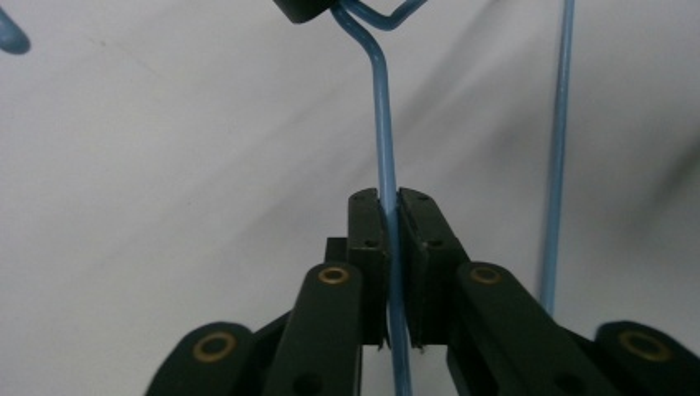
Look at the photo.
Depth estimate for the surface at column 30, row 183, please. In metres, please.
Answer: approx. 0.165 metres
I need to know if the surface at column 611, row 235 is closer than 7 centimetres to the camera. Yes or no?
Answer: no
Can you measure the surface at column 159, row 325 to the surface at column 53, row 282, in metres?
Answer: approx. 0.051 metres
